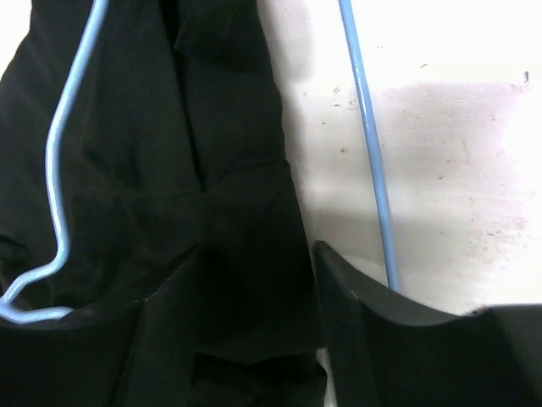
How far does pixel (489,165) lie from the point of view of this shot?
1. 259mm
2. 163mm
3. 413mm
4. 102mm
4
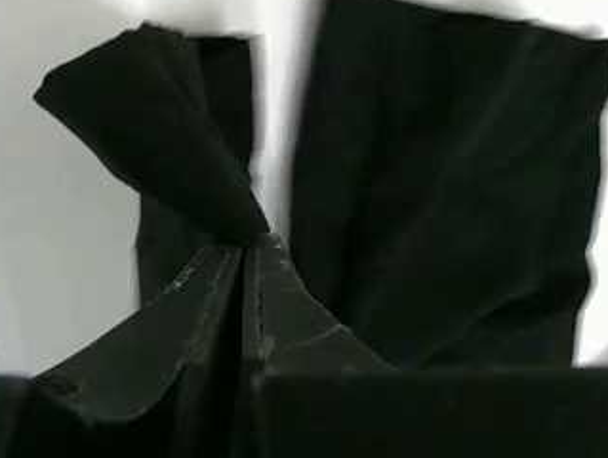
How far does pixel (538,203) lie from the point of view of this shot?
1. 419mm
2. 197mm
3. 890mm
1
